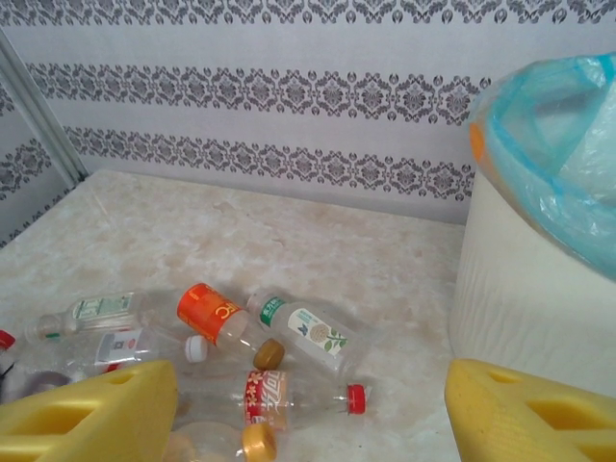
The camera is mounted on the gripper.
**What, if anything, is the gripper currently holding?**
The gripper is not holding anything.

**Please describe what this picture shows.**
Several plastic bottles lie on a pale, marbled surface beside a white bin lined with a blue-green bag, with a patterned wall behind them and two yellow gripper fingers in the foreground.

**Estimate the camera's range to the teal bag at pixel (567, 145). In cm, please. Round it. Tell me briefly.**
39 cm.

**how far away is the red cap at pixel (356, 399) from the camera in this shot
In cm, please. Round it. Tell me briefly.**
40 cm.

